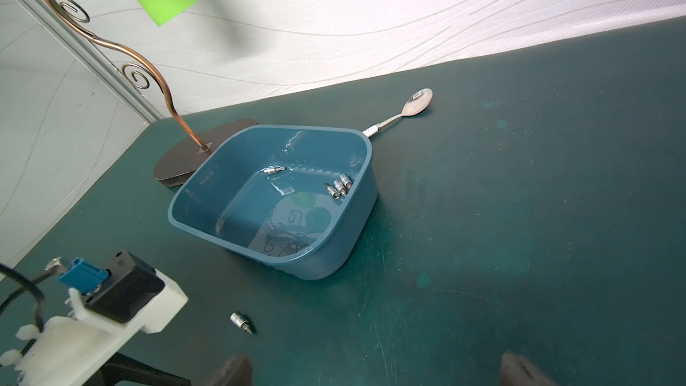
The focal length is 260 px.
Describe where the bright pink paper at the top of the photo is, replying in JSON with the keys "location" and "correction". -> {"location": "against the white backdrop, near the top left", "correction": "the paper is bright green, not pink"}
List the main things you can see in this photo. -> Blue container, small metal parts, spoon, copper-coloured stand, green paper, white and black device, cables
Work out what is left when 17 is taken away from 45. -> Taking 17 away from 45 leaves 28.
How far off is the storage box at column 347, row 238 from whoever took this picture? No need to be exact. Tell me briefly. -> Approximately 27 cm.
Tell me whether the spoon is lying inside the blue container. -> No, it's outside.
